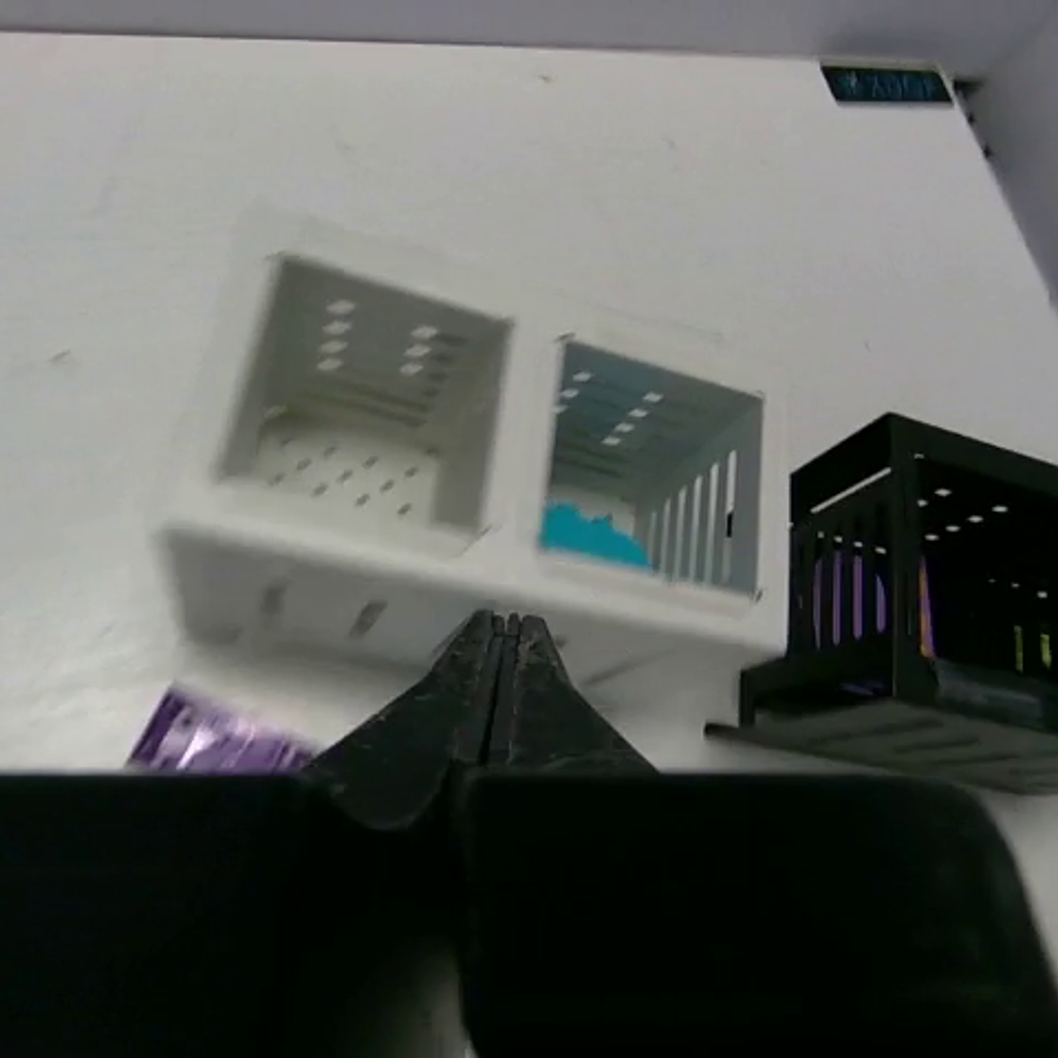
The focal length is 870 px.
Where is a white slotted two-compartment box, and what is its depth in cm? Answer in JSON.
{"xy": [430, 439], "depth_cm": 36.0}
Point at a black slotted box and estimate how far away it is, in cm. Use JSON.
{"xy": [1012, 622], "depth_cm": 35.1}
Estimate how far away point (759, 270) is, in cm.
49.6
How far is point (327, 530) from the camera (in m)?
0.24
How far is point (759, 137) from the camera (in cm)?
53.1
